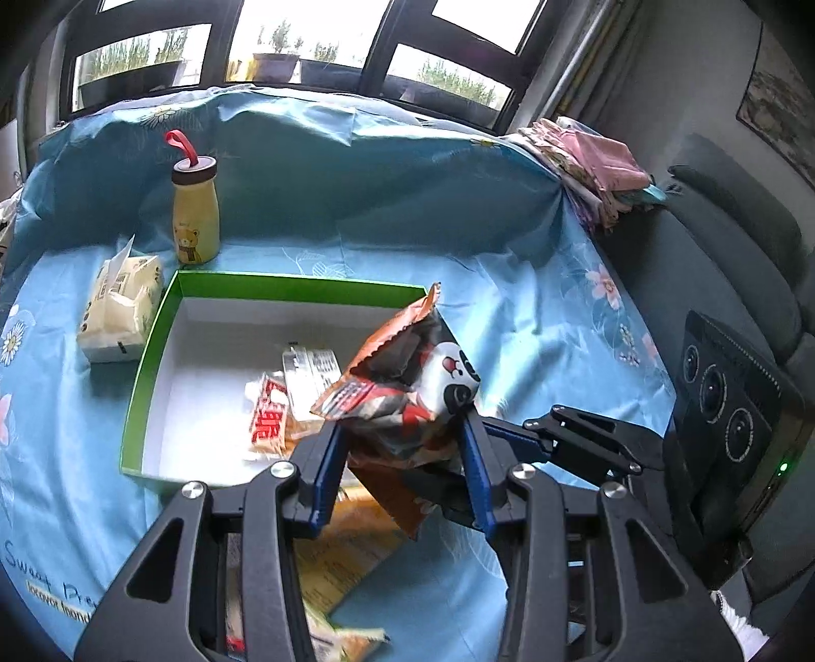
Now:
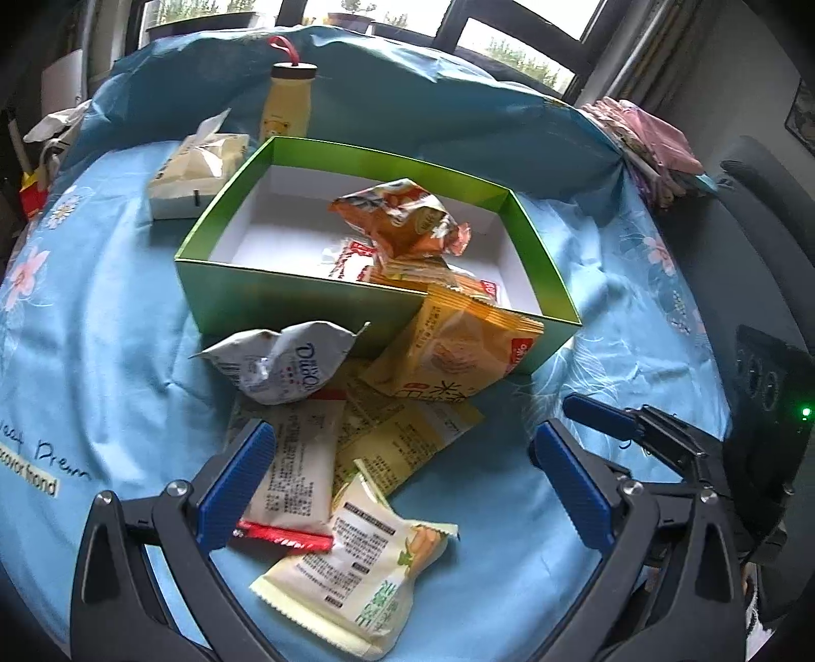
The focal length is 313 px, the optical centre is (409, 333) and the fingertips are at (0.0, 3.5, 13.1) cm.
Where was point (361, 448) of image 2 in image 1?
[302, 584]
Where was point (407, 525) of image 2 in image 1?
[341, 637]
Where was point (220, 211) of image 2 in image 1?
[144, 381]
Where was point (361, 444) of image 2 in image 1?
[299, 581]
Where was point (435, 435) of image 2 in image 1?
[359, 566]
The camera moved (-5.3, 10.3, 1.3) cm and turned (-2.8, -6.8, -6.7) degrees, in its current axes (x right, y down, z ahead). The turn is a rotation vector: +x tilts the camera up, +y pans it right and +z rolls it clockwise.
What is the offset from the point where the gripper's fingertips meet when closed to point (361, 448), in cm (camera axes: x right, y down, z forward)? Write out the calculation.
Match in image 1: (302, 584)
Lens distortion: too large to triangulate
Depth ≈ 17.2 cm
Right of the camera ≈ -2.8 cm
Down from the camera ≈ 6.7 cm
Offset = (right, down, depth) − fingertips = (-2.8, 6.7, 17.2) − (0.0, 3.5, 13.1) = (-2.8, 3.2, 4.1) cm
Between the fingers? no
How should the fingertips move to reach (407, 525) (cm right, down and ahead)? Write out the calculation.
Match in image 1: (341, 637)
Lens distortion: too large to triangulate
Depth ≈ 13.5 cm
Right of the camera ≈ -0.1 cm
Down from the camera ≈ 9.6 cm
Offset = (right, down, depth) − fingertips = (-0.1, 9.6, 13.5) − (0.0, 3.5, 13.1) = (-0.1, 6.1, 0.4) cm
Between the fingers? no
